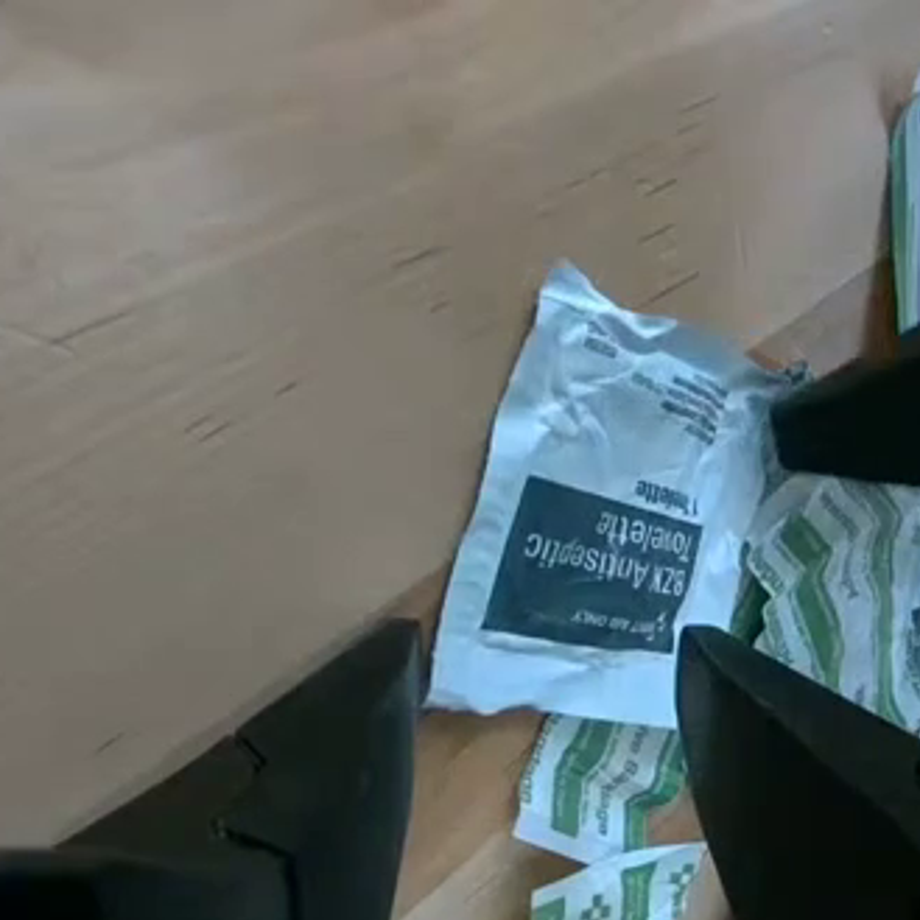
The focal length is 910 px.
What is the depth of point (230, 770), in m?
0.067
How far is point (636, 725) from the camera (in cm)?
13.3
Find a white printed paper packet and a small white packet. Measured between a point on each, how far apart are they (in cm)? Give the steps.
White printed paper packet: pixel (630, 446), depth ≈ 11.6 cm
Small white packet: pixel (605, 773), depth ≈ 13.2 cm
Gap in the image plane ≈ 4.6 cm
Depth gap = 13.2 − 11.6 = 1.6 cm
Distance = √(gap in the image plane² + depth gap²) = √(4.6² + 1.6²) = 4.9 cm
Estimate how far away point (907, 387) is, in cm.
11.6
